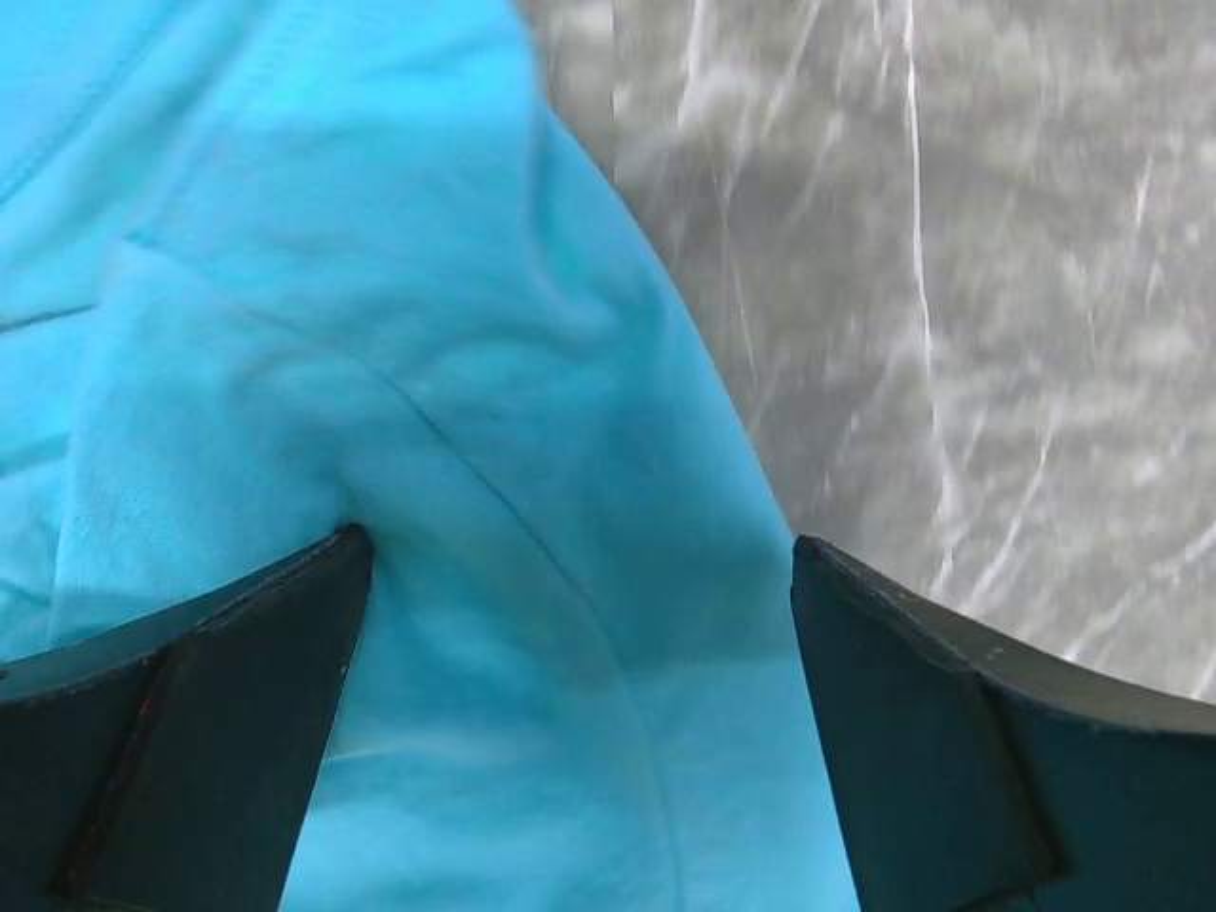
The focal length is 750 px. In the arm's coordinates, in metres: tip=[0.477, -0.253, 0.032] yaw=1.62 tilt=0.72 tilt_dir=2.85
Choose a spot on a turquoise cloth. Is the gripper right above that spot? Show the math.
Turquoise cloth: pixel (323, 280)
Where the gripper would land: (568, 538)
Gap right in the image ~ -0.044 m
Gap up in the image ~ 0.052 m
Image right, in the arm's axes = (cos(yaw), sin(yaw)) = (cos(1.62), sin(1.62)) = (-0.049, 0.999)
Image up, in the arm's axes = (-sin(yaw), cos(yaw)) = (-0.999, -0.049)
Move = gap right * image right + gap up * image up = -0.044 * (-0.049, 0.999) + 0.052 * (-0.999, -0.049) = (-0.050, -0.047) m
Target = tip + move = (0.477, -0.253) + (-0.050, -0.047) = (0.427, -0.300) m
Length of the move = sqrt((-0.050)**2 + (-0.047)**2) = 0.069 m
Lined up (within 0.02 m)? 0.069 >= 0.02, so no
